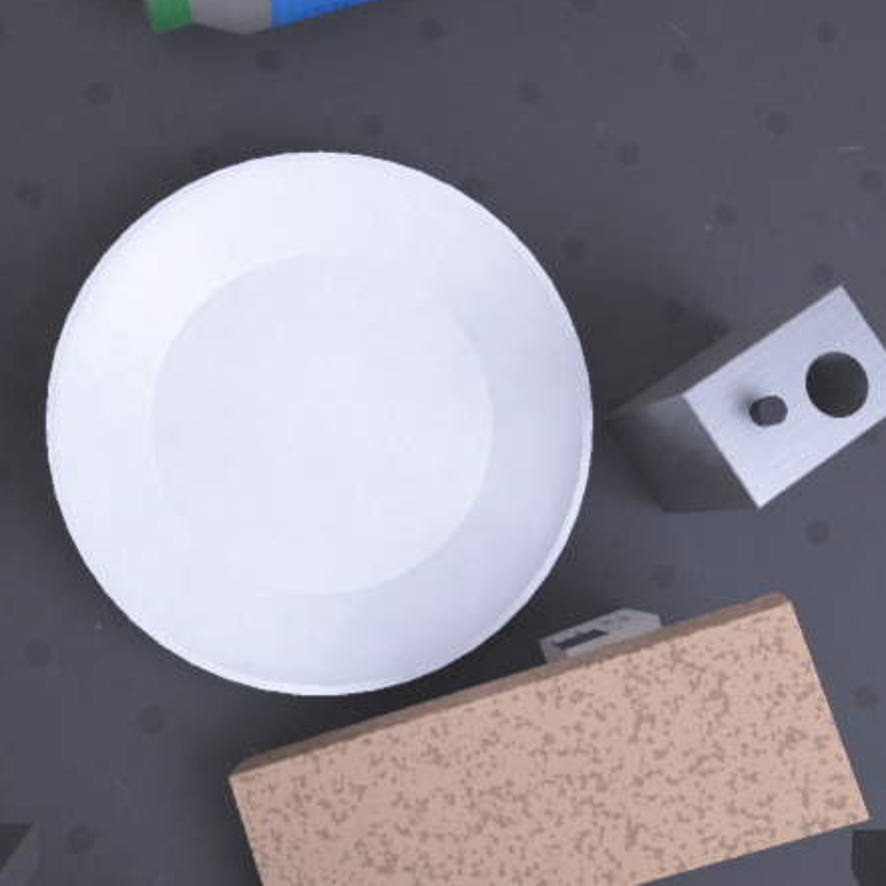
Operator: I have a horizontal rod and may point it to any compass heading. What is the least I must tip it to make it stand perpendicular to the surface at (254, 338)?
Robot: 90°.
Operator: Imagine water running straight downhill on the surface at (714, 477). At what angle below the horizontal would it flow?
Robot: 90°.
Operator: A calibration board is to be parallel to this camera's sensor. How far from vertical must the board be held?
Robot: 79°.
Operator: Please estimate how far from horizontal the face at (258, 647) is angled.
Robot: 31°.
